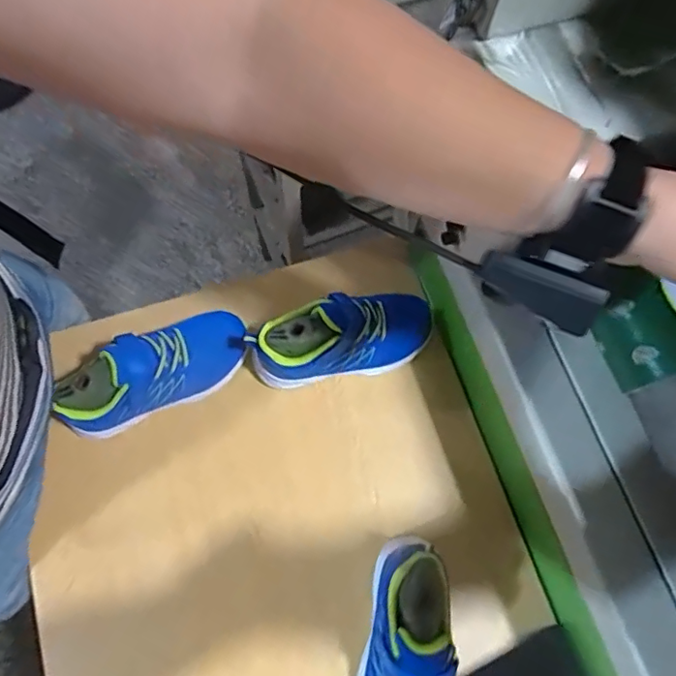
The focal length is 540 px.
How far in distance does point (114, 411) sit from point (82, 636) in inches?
8.66

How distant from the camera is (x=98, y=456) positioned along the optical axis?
1.822 feet

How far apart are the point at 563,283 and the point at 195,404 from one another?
16.15 inches

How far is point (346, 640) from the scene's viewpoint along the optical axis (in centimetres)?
51.4

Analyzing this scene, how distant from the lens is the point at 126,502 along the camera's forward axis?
0.546 meters

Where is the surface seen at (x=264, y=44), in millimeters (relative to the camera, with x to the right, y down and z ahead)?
(-35, -141, 259)

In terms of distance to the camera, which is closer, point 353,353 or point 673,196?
point 673,196

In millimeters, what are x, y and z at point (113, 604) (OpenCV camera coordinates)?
(-219, 260, 526)

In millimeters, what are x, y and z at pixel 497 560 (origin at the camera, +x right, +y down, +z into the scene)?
(161, 225, 545)

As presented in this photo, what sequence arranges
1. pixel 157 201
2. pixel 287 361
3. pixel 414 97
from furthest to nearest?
pixel 157 201
pixel 287 361
pixel 414 97

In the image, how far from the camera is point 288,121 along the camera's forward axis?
0.275 m

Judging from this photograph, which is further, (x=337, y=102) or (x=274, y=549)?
(x=274, y=549)

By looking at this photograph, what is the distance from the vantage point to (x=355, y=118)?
0.268 m

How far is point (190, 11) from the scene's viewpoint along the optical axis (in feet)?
0.805

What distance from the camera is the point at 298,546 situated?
0.547 m

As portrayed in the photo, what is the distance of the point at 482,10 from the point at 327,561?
0.488 meters

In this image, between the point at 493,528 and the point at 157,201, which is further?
the point at 157,201

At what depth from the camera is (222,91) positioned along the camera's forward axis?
26.7cm

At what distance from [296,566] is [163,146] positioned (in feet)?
4.260

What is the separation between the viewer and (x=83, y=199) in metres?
1.487

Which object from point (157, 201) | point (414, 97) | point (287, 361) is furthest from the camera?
point (157, 201)

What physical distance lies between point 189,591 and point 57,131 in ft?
4.630

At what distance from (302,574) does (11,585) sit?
11.14 inches
